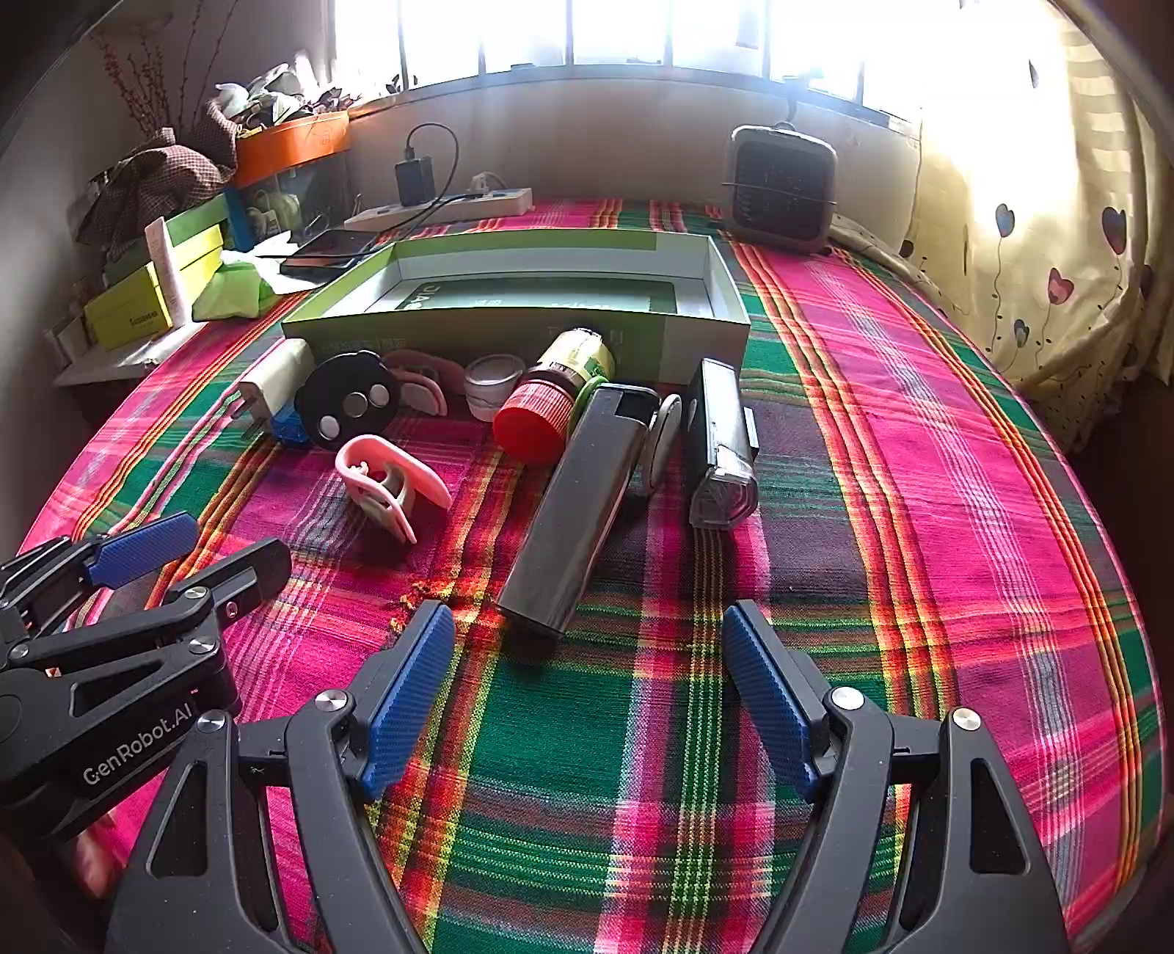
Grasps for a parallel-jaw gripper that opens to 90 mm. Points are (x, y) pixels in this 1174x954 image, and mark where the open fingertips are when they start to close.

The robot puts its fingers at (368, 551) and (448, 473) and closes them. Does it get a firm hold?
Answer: Yes

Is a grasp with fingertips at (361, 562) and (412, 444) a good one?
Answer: Yes

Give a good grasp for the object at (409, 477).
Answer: [[343, 536], [433, 459]]

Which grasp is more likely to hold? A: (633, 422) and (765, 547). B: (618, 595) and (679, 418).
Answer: A

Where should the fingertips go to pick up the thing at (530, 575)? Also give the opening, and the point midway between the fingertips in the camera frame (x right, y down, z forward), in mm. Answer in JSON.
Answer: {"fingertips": [[529, 485], [774, 495]], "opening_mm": 82, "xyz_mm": [23, -1, 145]}

